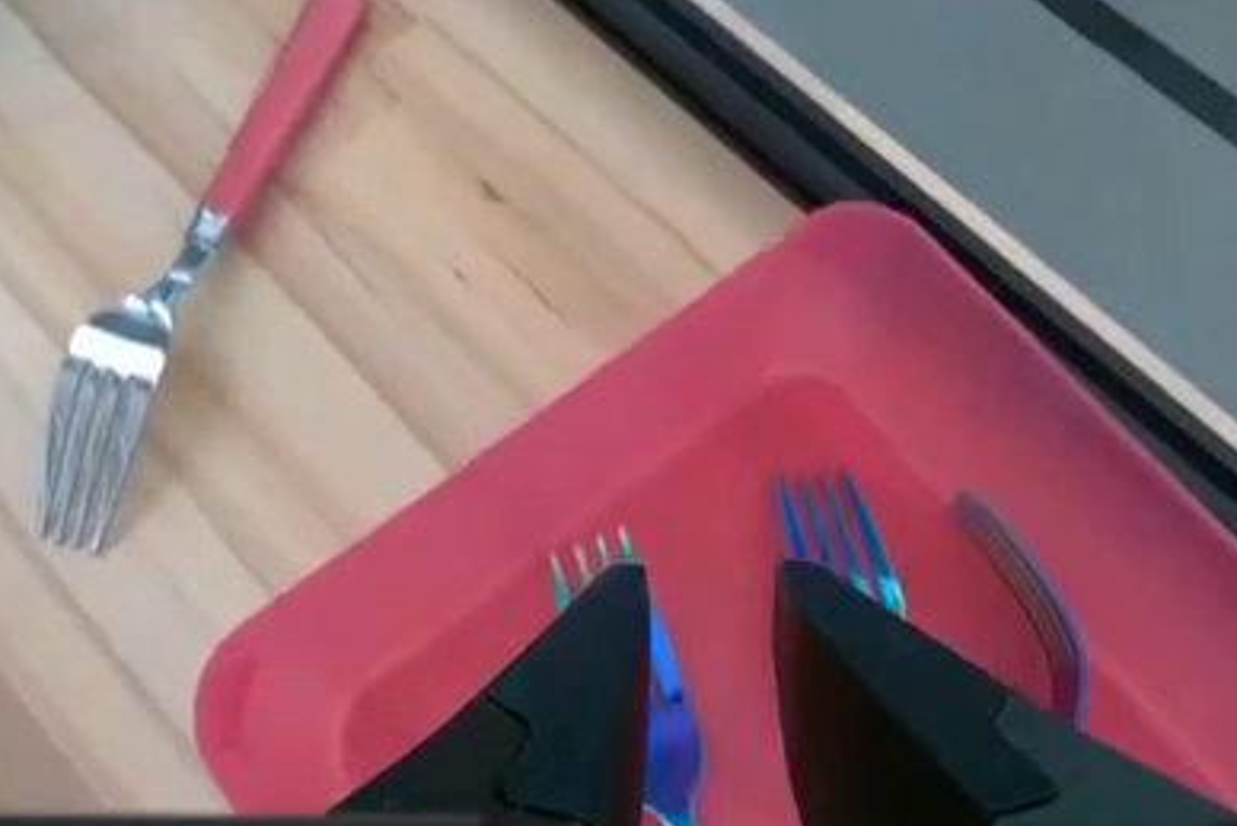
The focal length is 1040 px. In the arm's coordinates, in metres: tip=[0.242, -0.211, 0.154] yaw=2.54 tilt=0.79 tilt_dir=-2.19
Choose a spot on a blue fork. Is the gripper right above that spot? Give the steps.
Blue fork: at (671, 773)
Spot straight below the gripper: (661, 765)
Error right in the image ~ 0.003 m
Error up in the image ~ -0.002 m
Image right, in the arm's axes = (cos(yaw), sin(yaw)) = (cos(2.54), sin(2.54)) = (-0.824, 0.566)
Image up, in the arm's axes = (-sin(yaw), cos(yaw)) = (-0.566, -0.824)
Move = error right * image right + error up * image up = 0.003 * (-0.824, 0.566) + (-0.002) * (-0.566, -0.824) = (-0.001, 0.003) m
Goal = tip + move = (0.242, -0.211) + (-0.001, 0.003) = (0.241, -0.208) m
Distance to move = sqrt((-0.001)**2 + 0.003**2) = 0.003 m
Lined up (within 0.02 m)? 0.003 < 0.02, so yes
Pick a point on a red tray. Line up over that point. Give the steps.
Red tray: at (380, 645)
Spot straight below the gripper: (661, 765)
Error right in the image ~ -0.070 m
Error up in the image ~ 0.030 m
Image right, in the arm's axes = (cos(yaw), sin(yaw)) = (cos(2.54), sin(2.54)) = (-0.824, 0.566)
Image up, in the arm's axes = (-sin(yaw), cos(yaw)) = (-0.566, -0.824)
Move = error right * image right + error up * image up = -0.070 * (-0.824, 0.566) + 0.030 * (-0.566, -0.824) = (0.041, -0.064) m
Goal = tip + move = (0.242, -0.211) + (0.041, -0.064) = (0.283, -0.275) m
Distance to move = sqrt(0.041**2 + (-0.064)**2) = 0.076 m
Already lined up (within 0.02 m)? 0.076 >= 0.02, so no
